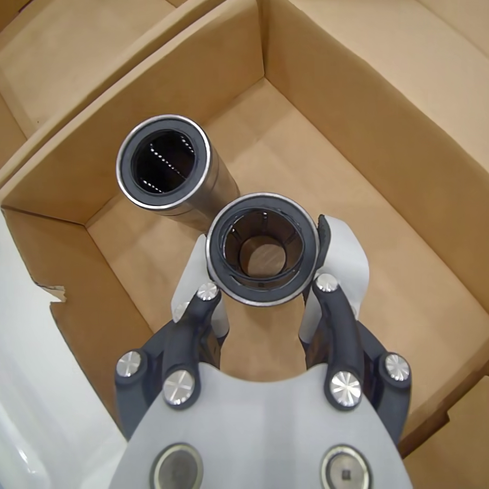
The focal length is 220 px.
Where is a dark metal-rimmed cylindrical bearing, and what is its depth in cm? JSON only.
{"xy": [171, 172], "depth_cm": 13.6}
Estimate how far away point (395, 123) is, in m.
0.12
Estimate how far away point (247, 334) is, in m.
0.16
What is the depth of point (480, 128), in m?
0.11
